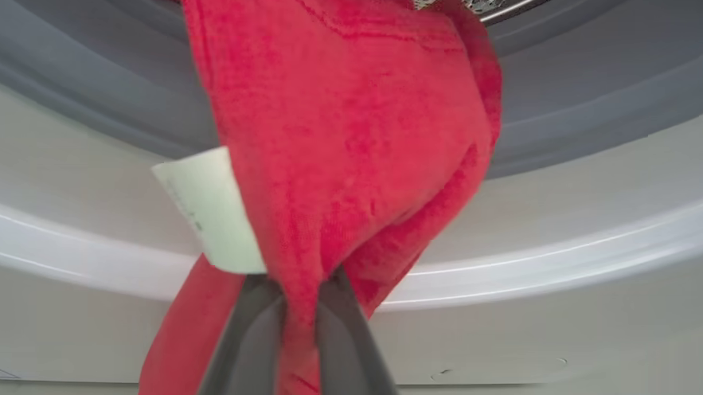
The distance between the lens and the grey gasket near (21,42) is 8.7 centimetres.
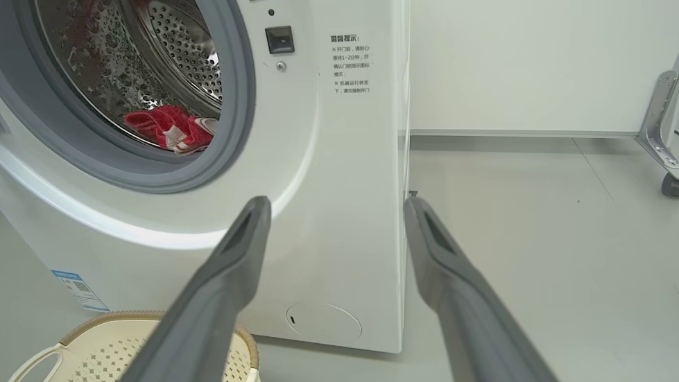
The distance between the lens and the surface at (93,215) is 41.1 centimetres.
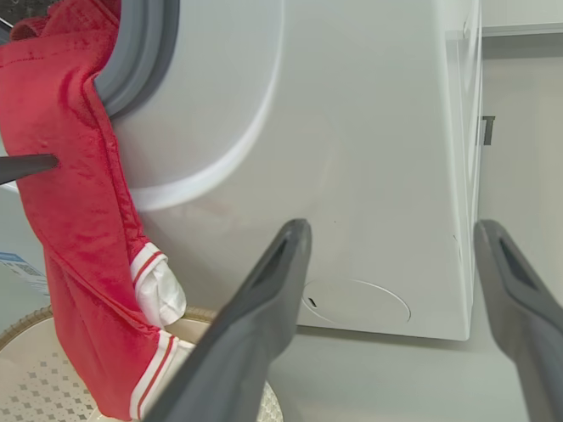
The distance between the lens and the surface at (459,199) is 26.7 centimetres.
